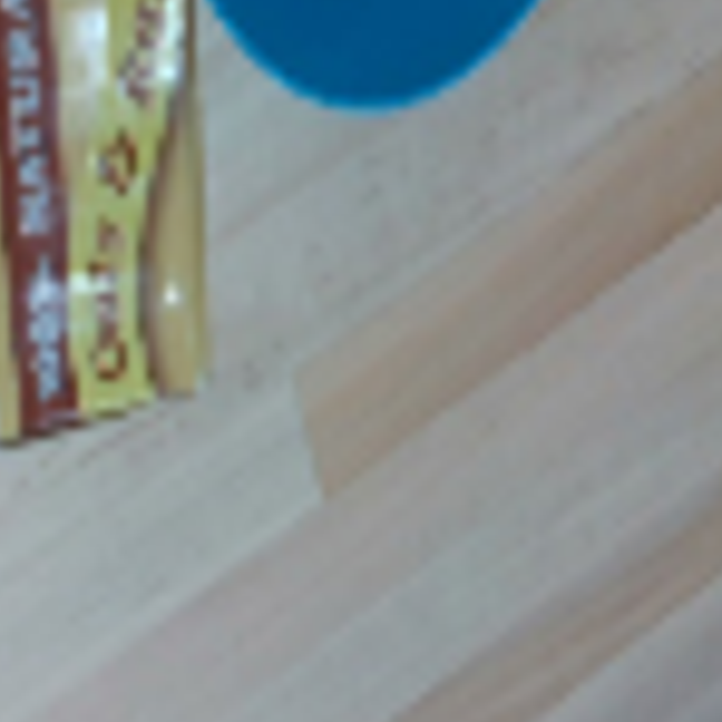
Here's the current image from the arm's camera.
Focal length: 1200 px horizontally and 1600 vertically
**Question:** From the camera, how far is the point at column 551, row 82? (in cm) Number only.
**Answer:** 34.9

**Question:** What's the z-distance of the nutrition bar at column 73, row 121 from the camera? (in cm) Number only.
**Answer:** 16.5

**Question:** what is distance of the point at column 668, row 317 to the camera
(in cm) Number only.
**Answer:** 39.5

